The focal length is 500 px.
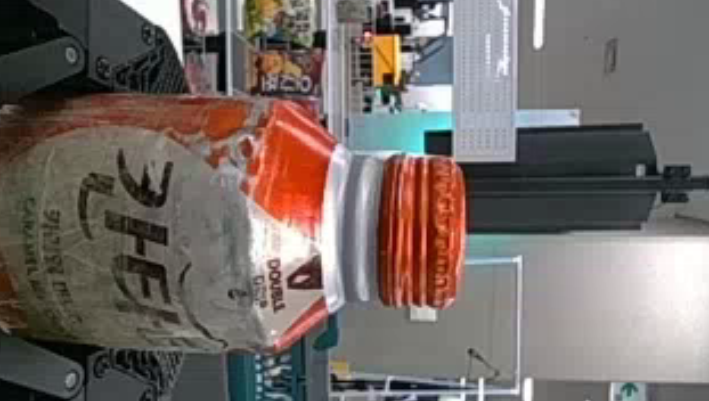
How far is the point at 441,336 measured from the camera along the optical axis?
7.645 ft

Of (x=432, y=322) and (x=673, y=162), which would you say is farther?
(x=673, y=162)

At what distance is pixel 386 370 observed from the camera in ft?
7.797

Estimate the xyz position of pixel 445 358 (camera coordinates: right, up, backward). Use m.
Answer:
(0.439, -0.762, -2.332)

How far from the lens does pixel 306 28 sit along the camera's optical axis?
1552 mm

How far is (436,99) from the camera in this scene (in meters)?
8.435

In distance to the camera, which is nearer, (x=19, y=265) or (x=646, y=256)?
(x=19, y=265)

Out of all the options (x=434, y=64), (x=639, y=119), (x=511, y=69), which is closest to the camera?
(x=511, y=69)

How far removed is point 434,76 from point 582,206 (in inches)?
295.48

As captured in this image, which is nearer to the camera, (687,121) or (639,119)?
(687,121)

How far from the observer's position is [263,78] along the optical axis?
1.515 m

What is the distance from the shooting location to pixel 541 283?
2.250m

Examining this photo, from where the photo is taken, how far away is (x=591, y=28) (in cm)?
453.5

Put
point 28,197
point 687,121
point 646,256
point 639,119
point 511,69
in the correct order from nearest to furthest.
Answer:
point 28,197 < point 511,69 < point 646,256 < point 687,121 < point 639,119

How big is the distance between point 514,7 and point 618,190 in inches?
25.06

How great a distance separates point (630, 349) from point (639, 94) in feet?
6.956

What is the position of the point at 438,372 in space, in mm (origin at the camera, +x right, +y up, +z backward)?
(408, -832, -2340)

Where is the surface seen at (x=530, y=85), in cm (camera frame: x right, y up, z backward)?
(221.7, 145.1, -618.0)

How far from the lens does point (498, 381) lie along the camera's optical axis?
2.308 metres

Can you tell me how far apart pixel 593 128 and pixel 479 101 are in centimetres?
40.3

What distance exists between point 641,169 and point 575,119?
67.7cm

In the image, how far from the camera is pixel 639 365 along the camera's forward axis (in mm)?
2227

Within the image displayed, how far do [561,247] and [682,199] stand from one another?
0.821 m
